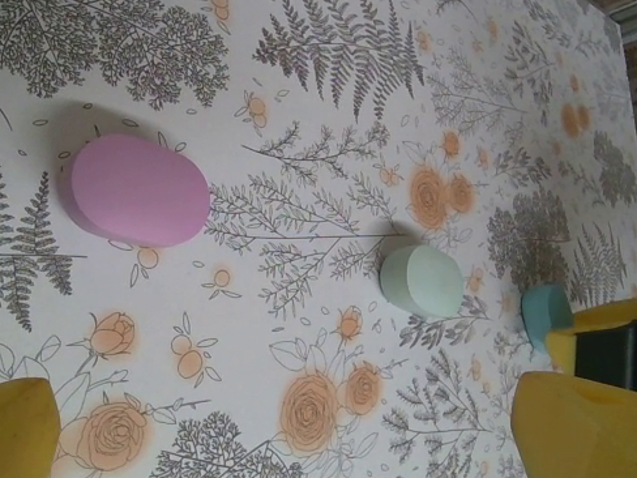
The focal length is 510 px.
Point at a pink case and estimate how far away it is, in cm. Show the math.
Location: (140, 190)
Endpoints: (70, 171), (208, 213)
Span in the image = √((208 − 70)² + (213 − 171)²) = 144 px
Real span ≈ 5.9 cm
Distance from the camera = focal length × real span / span in the image = 510 × 5.9 / 144 = 20.9 cm
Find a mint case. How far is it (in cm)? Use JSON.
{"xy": [422, 280], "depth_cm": 30.3}
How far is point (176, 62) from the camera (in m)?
0.248
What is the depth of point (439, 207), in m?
0.368
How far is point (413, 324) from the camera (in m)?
0.331
